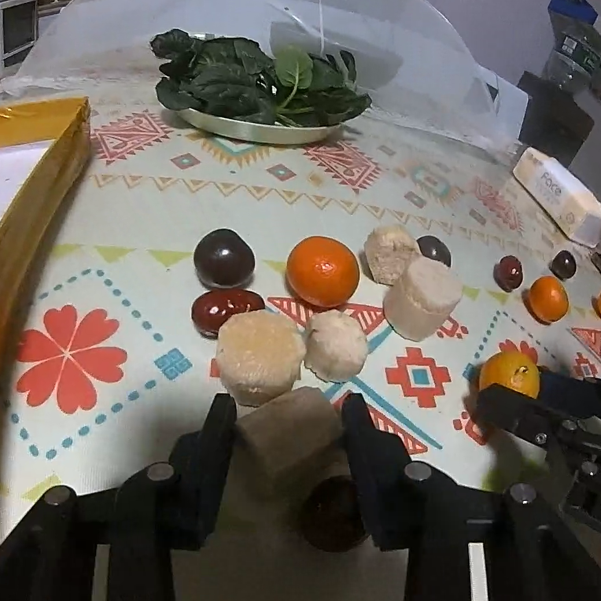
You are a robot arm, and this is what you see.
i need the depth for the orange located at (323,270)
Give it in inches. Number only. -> 6.2
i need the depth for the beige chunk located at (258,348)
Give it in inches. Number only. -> 4.9
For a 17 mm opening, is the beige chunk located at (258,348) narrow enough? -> no
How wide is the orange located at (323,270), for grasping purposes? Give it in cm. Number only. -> 3.4
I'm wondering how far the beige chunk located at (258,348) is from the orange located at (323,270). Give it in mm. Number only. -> 52
